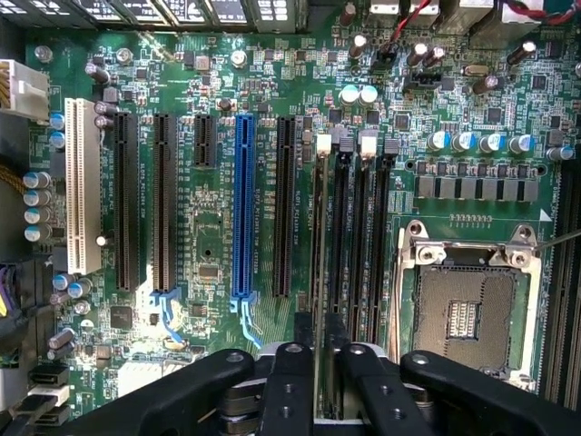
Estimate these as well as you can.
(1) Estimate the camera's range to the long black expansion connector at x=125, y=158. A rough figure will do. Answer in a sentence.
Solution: Seen from the camera, the long black expansion connector at x=125, y=158 lies at a depth of 17 centimeters.
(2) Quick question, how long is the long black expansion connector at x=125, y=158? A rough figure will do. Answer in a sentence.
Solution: The overall length of the long black expansion connector at x=125, y=158 works out to 9 centimeters.
